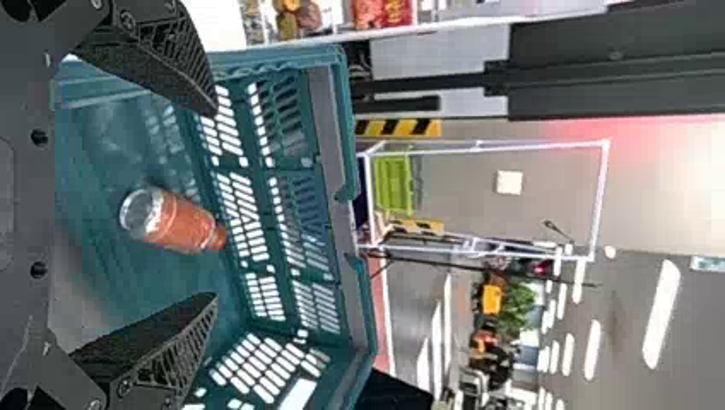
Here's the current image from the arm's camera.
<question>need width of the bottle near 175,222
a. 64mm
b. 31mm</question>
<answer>a</answer>
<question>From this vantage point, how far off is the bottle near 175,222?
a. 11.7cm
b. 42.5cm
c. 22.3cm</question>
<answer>b</answer>
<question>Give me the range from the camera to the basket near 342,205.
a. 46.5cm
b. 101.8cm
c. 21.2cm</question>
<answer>a</answer>
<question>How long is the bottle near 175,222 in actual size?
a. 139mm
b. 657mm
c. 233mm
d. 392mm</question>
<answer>a</answer>
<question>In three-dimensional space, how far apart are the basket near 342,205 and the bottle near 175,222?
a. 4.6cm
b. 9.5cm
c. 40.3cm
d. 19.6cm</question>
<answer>d</answer>
